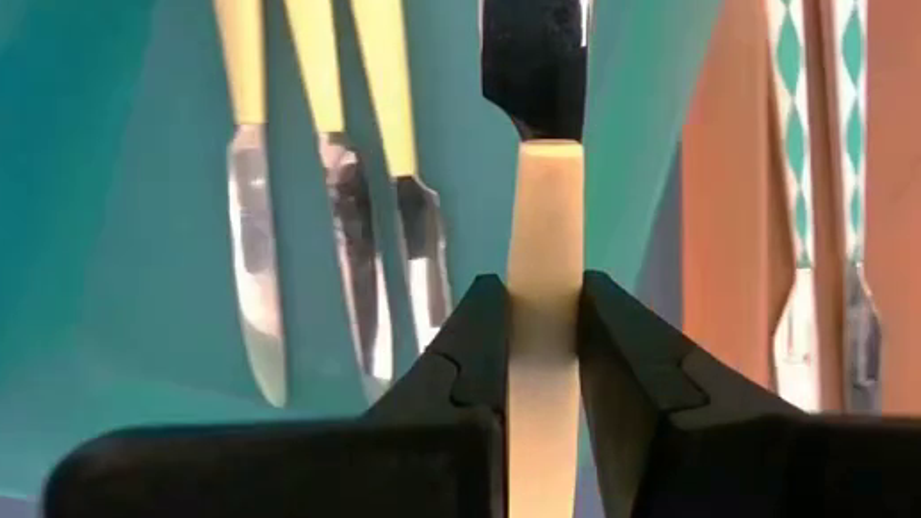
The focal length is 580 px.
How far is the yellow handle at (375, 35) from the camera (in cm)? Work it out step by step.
Actual size ~ 1.6 cm
Endpoints: (360, 38), (404, 31)
Size in the image = sqrt((404 - 360)**2 + (38 - 31)**2) = 45 px
Depth = focal length * actual size / size in the image = 580 * 1.6 / 45 = 20.6 cm
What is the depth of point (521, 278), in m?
0.100
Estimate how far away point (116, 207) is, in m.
0.213
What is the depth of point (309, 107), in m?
0.216
